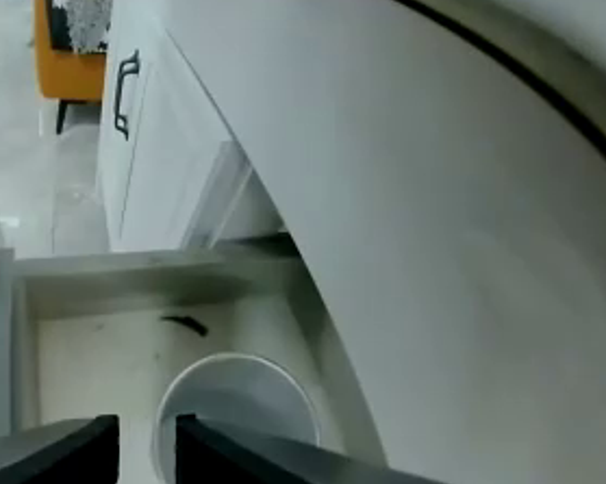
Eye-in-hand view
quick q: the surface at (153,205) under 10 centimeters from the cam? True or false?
false
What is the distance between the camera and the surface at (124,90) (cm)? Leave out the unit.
40.2
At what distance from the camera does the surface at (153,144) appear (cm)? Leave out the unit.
32.5
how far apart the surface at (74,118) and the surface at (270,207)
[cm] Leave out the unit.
129.7
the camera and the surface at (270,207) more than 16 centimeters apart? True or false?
true
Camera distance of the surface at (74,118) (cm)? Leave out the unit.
105.8
